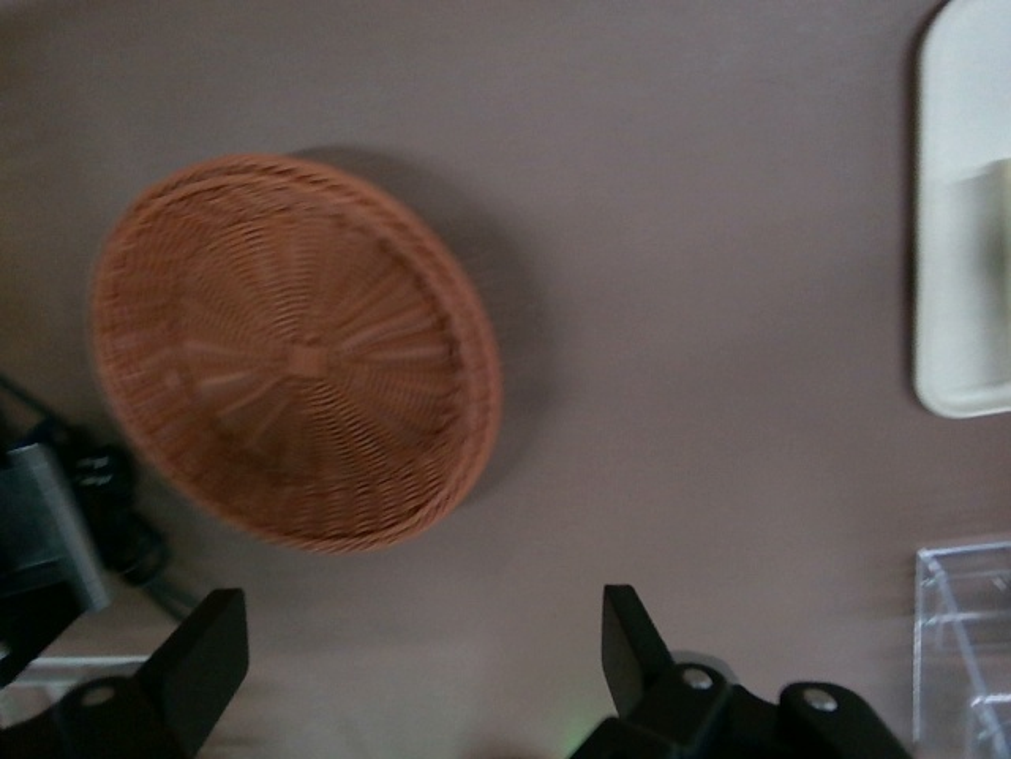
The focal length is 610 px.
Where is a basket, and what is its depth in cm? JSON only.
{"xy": [293, 340], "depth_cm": 45.6}
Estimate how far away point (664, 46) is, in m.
0.362
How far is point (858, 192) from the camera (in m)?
0.382
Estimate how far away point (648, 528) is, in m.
0.502
